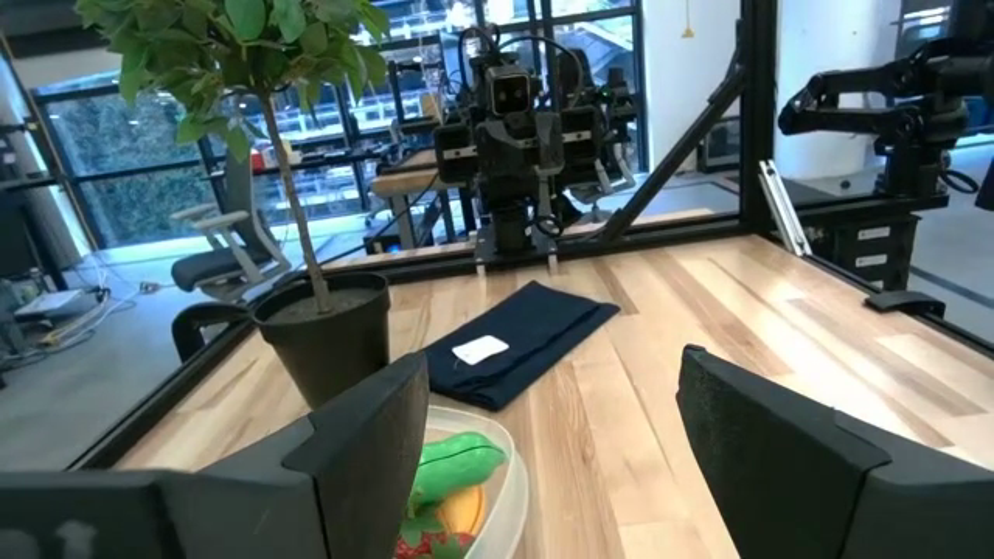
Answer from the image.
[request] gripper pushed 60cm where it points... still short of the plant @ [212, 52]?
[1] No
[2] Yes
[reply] 1
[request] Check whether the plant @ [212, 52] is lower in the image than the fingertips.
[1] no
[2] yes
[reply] 1
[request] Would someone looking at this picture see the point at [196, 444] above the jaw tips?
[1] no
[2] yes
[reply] 1
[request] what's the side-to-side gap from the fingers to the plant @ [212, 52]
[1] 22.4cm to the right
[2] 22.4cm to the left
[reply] 2
